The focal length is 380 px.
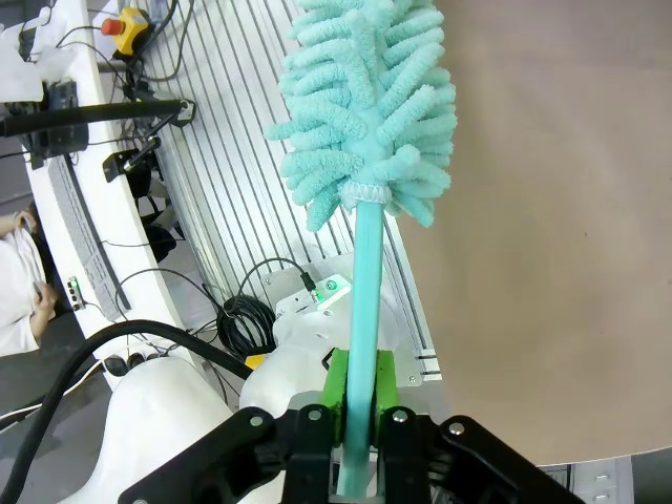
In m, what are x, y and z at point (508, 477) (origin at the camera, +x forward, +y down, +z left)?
(0.074, 0.050, -0.042)

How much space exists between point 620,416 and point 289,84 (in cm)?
43.4

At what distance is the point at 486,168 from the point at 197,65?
479 millimetres

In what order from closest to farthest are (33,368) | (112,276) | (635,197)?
(635,197), (112,276), (33,368)

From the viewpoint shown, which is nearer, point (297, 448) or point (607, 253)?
point (297, 448)

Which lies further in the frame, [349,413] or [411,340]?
[411,340]

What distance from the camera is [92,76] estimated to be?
0.58m

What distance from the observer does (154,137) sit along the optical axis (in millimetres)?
545

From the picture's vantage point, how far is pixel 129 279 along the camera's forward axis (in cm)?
68.6

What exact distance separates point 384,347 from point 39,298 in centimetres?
132.5

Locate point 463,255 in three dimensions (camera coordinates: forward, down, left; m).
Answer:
(0.352, -0.008, -0.129)

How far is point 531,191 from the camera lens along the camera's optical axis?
295 millimetres

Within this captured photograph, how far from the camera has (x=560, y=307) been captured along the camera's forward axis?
12.30 inches

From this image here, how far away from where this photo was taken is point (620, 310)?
0.28 m

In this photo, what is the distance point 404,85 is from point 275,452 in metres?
0.11

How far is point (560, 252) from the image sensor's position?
29.8 cm

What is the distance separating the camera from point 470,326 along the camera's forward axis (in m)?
0.37

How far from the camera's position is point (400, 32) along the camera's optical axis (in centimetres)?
11.3

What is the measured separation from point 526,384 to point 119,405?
1.300ft

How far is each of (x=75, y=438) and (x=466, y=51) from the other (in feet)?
7.25

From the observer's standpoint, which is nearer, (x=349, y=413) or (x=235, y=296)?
(x=349, y=413)

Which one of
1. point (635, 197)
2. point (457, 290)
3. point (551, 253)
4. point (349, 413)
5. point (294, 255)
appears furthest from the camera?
point (294, 255)

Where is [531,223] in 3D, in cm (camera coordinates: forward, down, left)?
(30.4, -3.6, -17.8)
